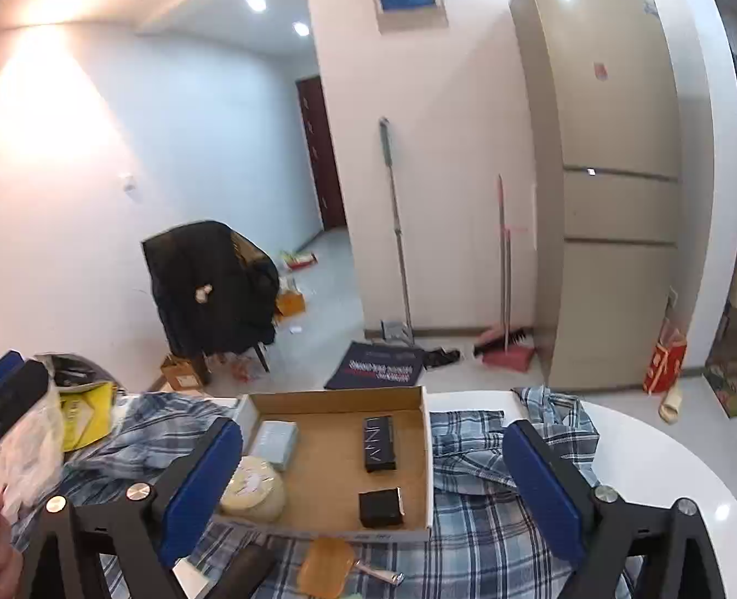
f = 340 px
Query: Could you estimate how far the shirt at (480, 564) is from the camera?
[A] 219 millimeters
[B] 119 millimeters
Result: [A]
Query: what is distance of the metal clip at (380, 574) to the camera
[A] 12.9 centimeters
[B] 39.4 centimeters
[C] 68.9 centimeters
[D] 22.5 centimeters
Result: [D]
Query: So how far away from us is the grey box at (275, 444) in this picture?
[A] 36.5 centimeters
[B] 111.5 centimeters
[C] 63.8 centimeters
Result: [A]
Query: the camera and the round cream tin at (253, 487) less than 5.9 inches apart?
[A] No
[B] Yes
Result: [A]
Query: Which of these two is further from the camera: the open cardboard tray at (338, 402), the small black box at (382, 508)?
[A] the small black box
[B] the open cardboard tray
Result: [B]
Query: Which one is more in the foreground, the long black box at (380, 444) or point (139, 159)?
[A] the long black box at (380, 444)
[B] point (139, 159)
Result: [A]
